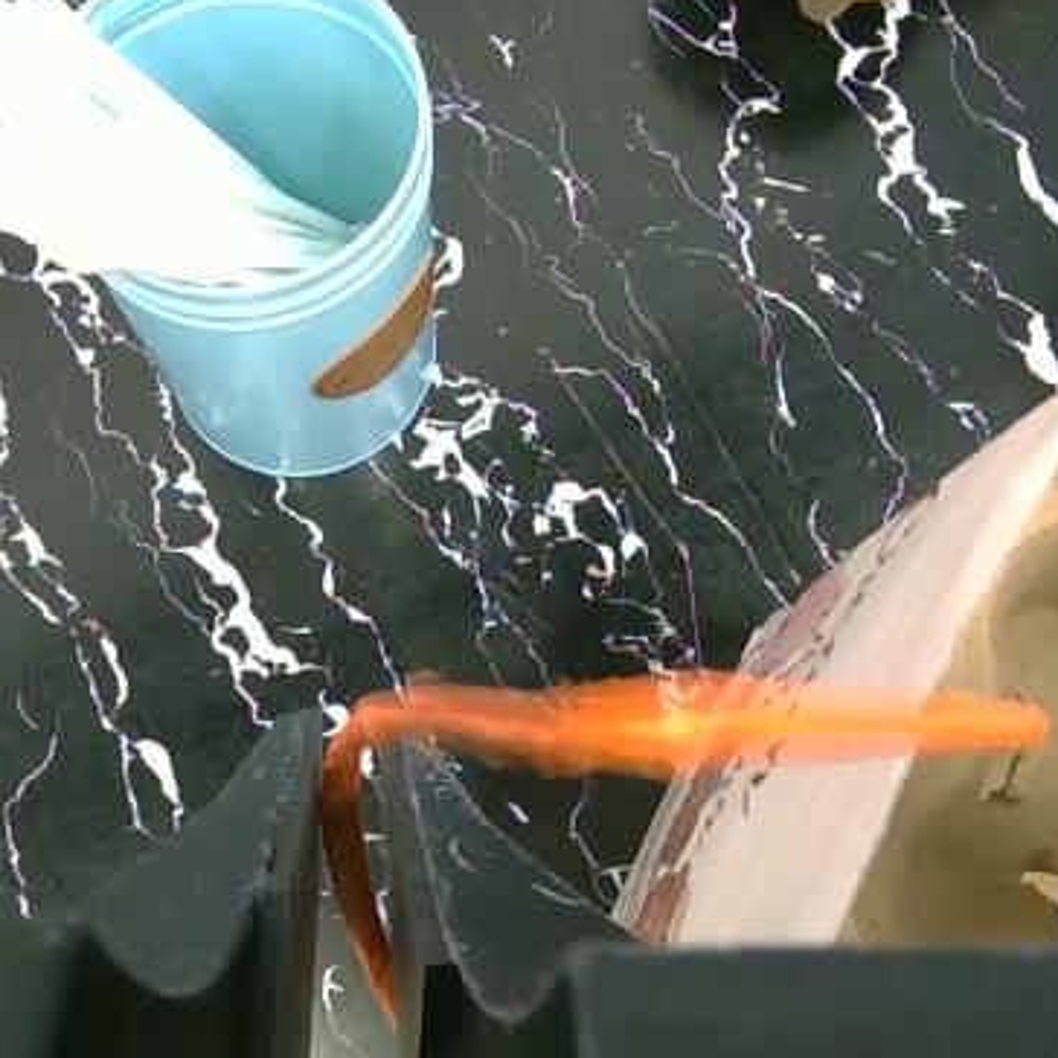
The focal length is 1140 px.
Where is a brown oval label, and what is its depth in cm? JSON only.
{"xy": [385, 347], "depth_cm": 35.4}
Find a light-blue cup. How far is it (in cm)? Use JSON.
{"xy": [300, 373], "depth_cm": 34.0}
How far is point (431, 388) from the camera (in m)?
0.444
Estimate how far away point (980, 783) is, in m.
0.221
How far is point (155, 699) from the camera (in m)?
0.428
